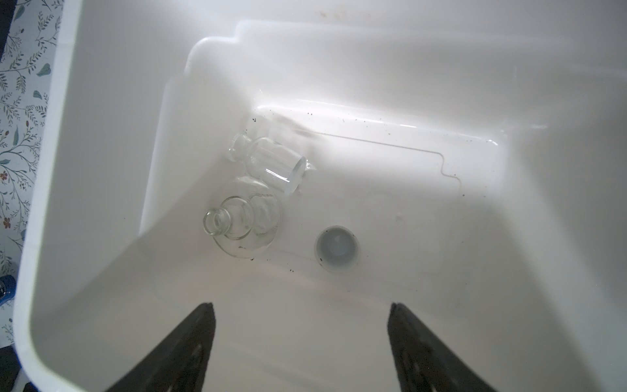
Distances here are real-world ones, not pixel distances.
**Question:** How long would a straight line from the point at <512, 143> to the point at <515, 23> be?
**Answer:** distance from the point at <512, 143> to the point at <515, 23> is roughly 14.2 cm

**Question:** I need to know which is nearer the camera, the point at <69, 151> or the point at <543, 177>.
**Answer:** Of the two, the point at <69, 151> and the point at <543, 177>, the one nearest the camera is the point at <69, 151>.

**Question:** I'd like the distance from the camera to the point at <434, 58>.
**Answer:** The point at <434, 58> has a depth from the camera of 14.1 cm.

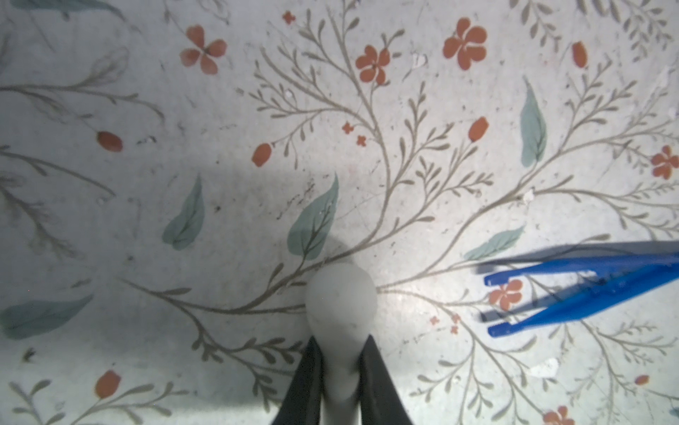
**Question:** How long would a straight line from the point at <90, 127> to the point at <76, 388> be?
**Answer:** distance from the point at <90, 127> to the point at <76, 388> is roughly 9.0 cm

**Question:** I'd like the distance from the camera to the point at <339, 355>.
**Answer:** The point at <339, 355> has a depth from the camera of 7.8 cm.

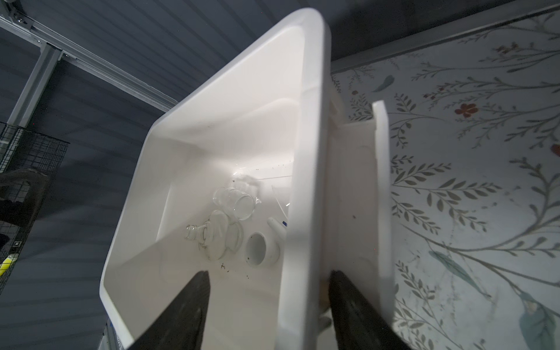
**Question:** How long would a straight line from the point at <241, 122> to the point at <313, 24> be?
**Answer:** distance from the point at <241, 122> to the point at <313, 24> is roughly 15.2 cm

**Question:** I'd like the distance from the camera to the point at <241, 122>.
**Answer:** The point at <241, 122> has a depth from the camera of 25.7 cm.

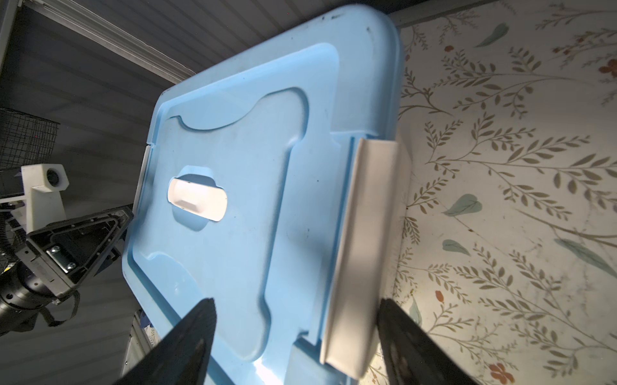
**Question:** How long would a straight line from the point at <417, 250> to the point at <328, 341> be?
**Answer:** distance from the point at <417, 250> to the point at <328, 341> is roughly 18.2 cm

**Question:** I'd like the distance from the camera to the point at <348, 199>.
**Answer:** The point at <348, 199> has a depth from the camera of 9.7 cm.

